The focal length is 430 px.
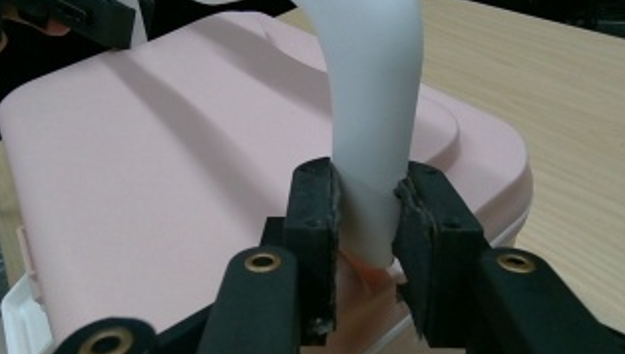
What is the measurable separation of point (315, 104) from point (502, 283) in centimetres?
12.6

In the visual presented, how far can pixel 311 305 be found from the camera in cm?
7.5

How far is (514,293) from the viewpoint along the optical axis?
6.2 cm

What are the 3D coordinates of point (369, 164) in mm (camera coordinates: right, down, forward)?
(12, -3, 91)

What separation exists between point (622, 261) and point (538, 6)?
167.2cm

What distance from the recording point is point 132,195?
0.143 meters

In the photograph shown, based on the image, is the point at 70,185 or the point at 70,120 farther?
the point at 70,120

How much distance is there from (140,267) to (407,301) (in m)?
0.065

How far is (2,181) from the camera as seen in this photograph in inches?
16.94

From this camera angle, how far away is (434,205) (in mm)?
79

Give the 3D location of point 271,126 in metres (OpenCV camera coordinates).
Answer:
(-0.016, -0.020, 0.169)

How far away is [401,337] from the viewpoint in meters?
0.111

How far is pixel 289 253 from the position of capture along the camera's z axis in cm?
7.1

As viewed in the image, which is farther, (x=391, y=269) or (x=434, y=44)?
(x=434, y=44)

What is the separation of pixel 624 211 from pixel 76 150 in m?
0.328

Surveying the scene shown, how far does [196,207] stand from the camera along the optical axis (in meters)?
0.130

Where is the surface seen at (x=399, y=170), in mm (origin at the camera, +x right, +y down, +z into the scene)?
(19, -2, 92)

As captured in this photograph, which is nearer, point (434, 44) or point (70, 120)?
point (70, 120)

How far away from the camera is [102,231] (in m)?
0.127

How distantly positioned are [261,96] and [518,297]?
0.145 meters

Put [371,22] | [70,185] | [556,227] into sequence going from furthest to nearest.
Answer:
[556,227] > [70,185] > [371,22]

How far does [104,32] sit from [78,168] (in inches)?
4.30

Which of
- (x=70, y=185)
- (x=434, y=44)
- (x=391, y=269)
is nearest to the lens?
(x=391, y=269)
